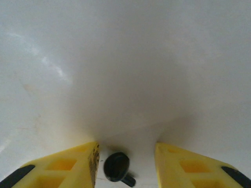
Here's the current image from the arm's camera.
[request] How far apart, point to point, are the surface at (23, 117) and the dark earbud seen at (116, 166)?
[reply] Approx. 0.059 m.
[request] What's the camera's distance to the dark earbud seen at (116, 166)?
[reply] Approx. 0.088 m.
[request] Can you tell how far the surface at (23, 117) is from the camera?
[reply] Approx. 0.084 m.
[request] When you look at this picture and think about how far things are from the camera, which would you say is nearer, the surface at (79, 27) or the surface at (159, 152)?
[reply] The surface at (79, 27).
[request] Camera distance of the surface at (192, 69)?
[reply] Approx. 0.068 m.
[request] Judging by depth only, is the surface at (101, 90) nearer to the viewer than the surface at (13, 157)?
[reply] Yes.
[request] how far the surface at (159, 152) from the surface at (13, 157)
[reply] Approx. 0.095 m.
